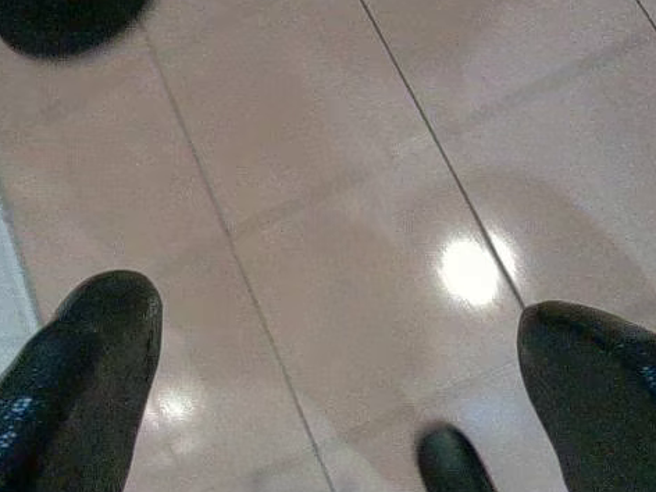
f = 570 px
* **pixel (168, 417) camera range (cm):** 68.6
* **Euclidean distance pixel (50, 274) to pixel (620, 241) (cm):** 73.8
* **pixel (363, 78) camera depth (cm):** 74.0
